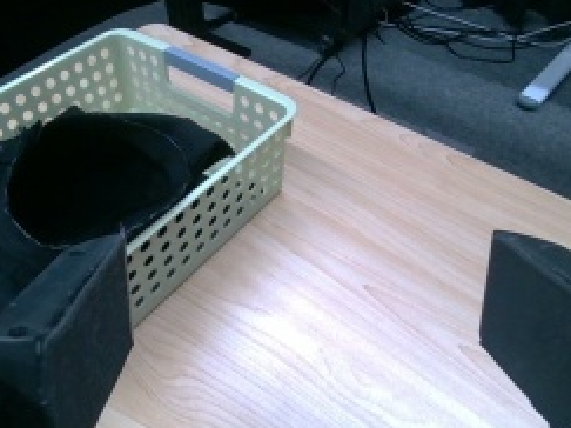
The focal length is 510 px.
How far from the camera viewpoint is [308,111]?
515 mm

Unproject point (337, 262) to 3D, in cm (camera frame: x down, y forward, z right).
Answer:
(3.7, 39.1, 3.9)

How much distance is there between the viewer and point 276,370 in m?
0.33

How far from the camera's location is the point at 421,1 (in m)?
2.10

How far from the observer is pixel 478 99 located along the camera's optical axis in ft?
5.44

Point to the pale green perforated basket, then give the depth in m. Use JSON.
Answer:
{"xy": [257, 107], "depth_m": 0.405}

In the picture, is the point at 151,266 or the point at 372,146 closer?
the point at 151,266

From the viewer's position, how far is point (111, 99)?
48.7 centimetres

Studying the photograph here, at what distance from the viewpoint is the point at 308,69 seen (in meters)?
1.78

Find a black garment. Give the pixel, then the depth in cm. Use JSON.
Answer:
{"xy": [71, 198], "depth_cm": 35.0}

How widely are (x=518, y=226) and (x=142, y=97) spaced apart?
35.6 cm

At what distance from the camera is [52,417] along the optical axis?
0.209 feet

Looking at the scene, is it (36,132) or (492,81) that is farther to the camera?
(492,81)

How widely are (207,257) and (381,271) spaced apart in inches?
5.18

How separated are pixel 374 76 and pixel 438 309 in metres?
1.49

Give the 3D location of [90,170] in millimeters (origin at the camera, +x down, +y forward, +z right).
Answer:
(-31, 355, -138)

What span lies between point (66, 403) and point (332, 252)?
337mm

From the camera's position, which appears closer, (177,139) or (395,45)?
(177,139)

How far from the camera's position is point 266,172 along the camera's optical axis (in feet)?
1.30
